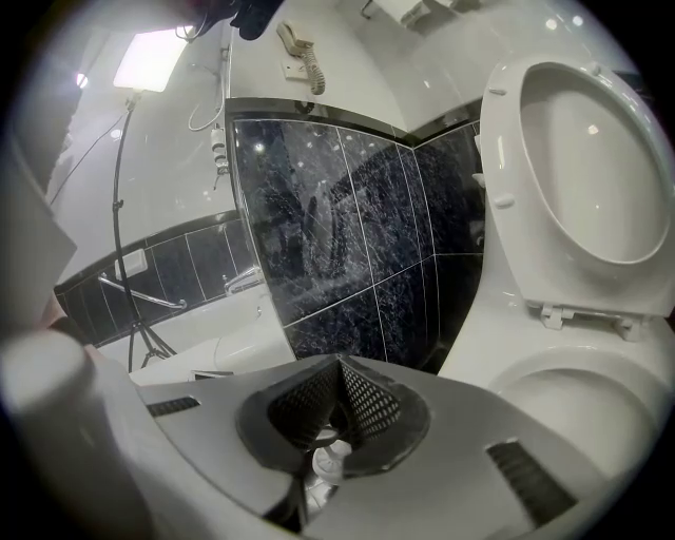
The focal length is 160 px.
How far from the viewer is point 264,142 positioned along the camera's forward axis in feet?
0.76

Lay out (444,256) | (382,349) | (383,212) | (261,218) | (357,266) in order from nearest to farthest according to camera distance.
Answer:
(261,218), (357,266), (383,212), (382,349), (444,256)

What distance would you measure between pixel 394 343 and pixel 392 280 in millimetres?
205

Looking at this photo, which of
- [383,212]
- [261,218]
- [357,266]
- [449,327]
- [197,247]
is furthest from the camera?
[197,247]

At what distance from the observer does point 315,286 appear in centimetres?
31.0

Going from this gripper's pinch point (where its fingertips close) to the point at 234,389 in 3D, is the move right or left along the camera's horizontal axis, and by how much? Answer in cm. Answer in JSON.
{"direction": "left", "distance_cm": 4.1}

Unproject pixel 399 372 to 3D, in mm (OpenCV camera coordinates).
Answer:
(35, 59, 82)

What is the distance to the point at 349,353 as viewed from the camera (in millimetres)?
369

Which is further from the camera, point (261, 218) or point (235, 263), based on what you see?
point (235, 263)

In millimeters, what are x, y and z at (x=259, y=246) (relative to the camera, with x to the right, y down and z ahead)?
(-134, -46, 251)

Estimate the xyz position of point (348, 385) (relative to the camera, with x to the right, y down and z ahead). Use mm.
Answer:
(6, 73, 91)

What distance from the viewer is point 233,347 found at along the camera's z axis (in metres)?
0.32

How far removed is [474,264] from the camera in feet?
1.45

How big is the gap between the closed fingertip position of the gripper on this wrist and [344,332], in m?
0.26

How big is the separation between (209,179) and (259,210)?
908 millimetres

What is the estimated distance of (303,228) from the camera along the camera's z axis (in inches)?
11.33

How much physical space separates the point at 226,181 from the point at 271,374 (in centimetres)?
82.8

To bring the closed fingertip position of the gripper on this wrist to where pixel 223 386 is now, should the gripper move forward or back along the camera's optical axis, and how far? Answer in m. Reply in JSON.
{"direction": "back", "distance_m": 0.050}

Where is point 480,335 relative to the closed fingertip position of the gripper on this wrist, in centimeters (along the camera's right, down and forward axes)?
(21.5, 3.9, 7.4)

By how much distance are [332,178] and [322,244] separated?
0.480 ft

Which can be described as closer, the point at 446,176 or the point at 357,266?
the point at 357,266

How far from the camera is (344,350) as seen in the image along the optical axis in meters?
0.36

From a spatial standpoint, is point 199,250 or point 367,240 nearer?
point 367,240

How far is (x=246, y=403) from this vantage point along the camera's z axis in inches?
1.93

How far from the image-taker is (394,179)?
416 mm

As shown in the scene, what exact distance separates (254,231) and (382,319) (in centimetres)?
36.9

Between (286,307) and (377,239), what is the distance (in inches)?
10.37
